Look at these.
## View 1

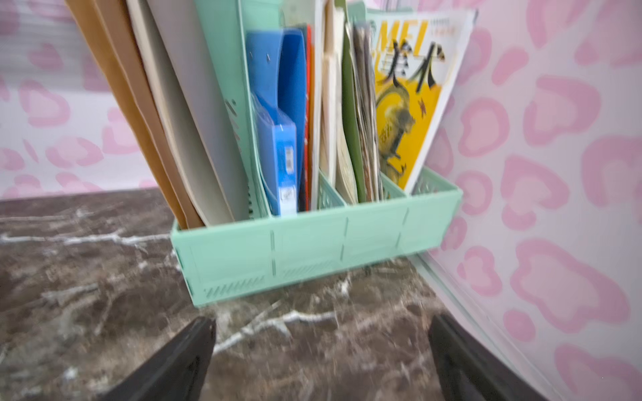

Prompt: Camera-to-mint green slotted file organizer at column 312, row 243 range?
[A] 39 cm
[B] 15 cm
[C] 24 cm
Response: [C] 24 cm

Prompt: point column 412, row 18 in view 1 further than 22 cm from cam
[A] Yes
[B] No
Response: [A] Yes

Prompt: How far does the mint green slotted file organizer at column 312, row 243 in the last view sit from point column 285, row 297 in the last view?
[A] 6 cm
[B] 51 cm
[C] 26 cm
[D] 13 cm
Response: [A] 6 cm

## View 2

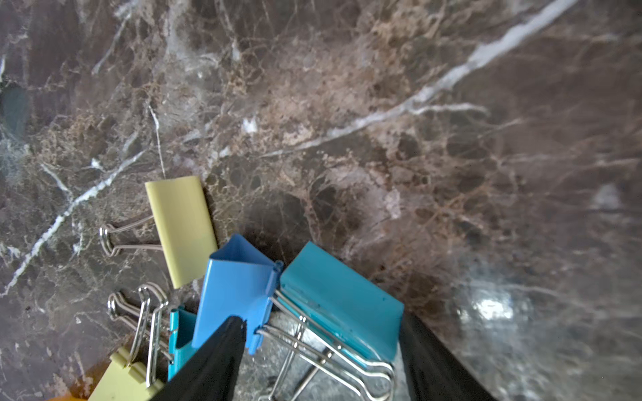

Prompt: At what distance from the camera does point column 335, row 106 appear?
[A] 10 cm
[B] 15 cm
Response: [A] 10 cm

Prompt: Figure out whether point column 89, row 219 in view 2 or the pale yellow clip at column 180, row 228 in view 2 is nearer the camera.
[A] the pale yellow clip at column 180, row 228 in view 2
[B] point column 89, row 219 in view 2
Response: [A] the pale yellow clip at column 180, row 228 in view 2

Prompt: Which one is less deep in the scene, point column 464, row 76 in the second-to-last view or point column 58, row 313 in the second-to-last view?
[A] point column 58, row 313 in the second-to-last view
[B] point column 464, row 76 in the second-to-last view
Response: [A] point column 58, row 313 in the second-to-last view

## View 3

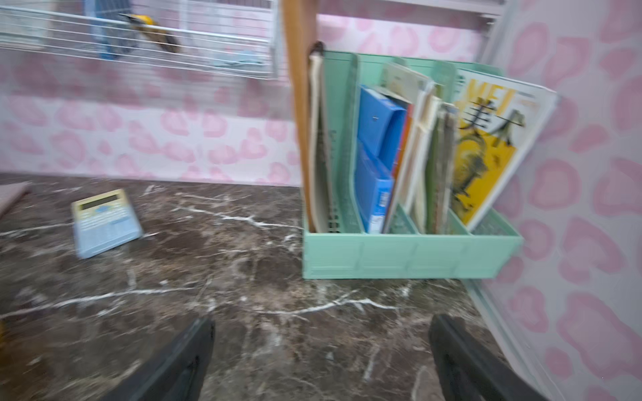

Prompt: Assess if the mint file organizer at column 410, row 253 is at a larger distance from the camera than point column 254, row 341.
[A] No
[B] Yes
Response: [B] Yes

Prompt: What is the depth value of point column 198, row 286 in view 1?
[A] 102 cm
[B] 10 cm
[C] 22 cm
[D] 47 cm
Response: [C] 22 cm

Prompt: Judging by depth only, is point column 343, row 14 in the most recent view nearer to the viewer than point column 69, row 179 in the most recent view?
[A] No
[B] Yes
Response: [B] Yes

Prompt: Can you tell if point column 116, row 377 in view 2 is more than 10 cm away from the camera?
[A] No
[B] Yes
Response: [B] Yes

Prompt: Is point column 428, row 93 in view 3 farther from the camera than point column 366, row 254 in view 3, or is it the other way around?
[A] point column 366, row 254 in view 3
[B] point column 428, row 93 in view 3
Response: [A] point column 366, row 254 in view 3

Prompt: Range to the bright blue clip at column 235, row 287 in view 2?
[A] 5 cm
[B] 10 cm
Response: [B] 10 cm

